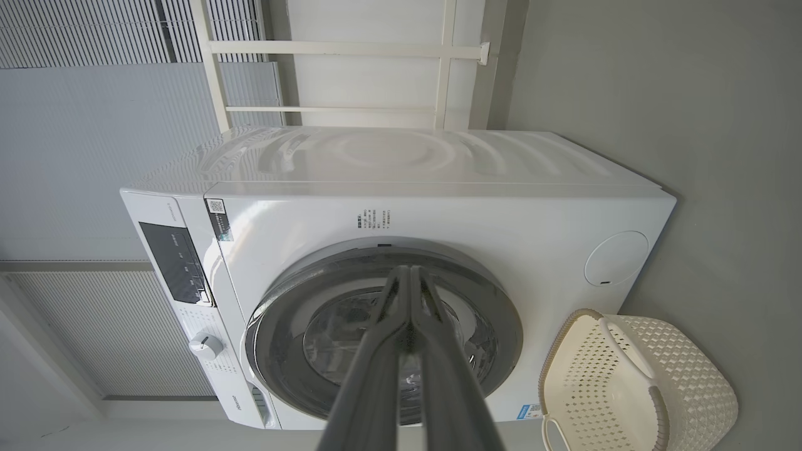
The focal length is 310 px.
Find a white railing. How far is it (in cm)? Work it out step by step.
Position in the image: (447, 52)
Endpoints: (204, 66), (450, 66)
Size in pixels = 450 - 204 = 246 px
Real size: about 77.3 cm
Distance from the camera = focal length * real size / size in pixels = 310 * 77.3 / 246 = 97.4 cm
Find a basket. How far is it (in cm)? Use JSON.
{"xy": [628, 404], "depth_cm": 55.7}
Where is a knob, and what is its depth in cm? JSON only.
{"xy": [204, 345], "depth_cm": 51.3}
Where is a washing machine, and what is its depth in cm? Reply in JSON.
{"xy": [282, 217], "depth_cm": 40.9}
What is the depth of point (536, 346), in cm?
57.0
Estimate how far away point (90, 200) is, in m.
1.19
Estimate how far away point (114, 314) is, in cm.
146.0
